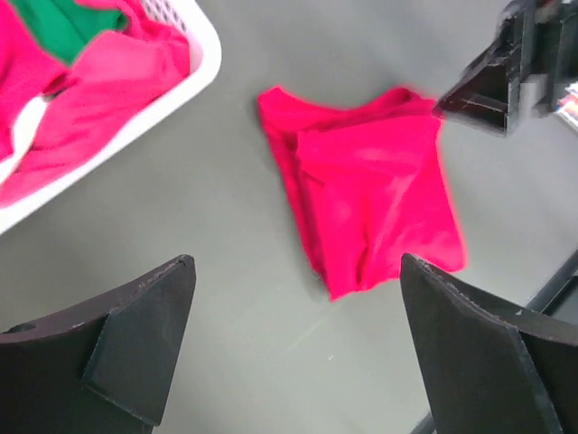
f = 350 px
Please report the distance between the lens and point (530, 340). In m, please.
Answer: about 0.065 m
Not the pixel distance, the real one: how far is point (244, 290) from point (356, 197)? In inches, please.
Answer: about 6.3 in
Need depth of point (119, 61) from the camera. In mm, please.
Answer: about 241 mm
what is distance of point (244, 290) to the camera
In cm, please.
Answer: about 38.6 cm
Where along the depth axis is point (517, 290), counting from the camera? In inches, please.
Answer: about 18.9 in
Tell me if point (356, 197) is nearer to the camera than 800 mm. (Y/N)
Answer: Y
